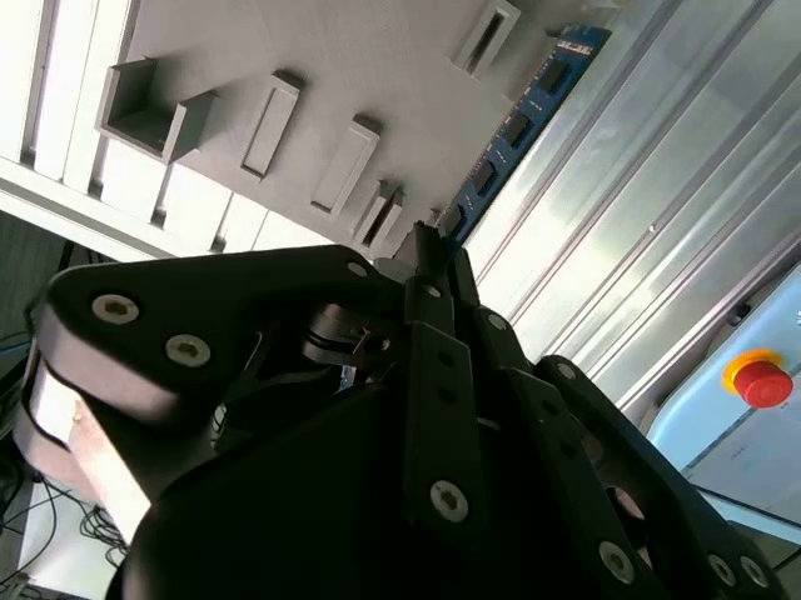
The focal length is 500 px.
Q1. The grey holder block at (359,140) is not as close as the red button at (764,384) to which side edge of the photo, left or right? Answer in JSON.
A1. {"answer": "right"}

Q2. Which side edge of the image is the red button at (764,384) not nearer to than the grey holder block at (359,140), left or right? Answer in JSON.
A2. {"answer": "left"}

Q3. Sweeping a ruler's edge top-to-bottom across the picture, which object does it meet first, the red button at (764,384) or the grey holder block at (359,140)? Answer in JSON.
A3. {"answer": "the grey holder block"}

